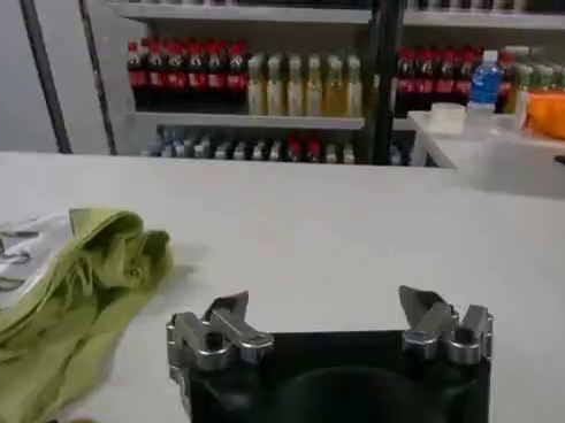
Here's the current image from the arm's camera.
**Could you work out the distance between the surface at (x=195, y=130) and the surface at (x=39, y=120)?**
1.034m

**Taking depth into account, what's the distance between the spot at (x=50, y=299) and the surface at (x=371, y=229)?**
0.356m

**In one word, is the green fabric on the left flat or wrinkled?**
Wrinkled

**depth of the spot at (x=50, y=299)**
0.334m

**Is the camera closer to the surface at (x=39, y=120) than to the surface at (x=371, y=229)? Return a boolean.**
false

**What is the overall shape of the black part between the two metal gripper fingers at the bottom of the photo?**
It is roughly rectangular.

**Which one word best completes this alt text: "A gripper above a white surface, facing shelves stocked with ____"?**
Bottles

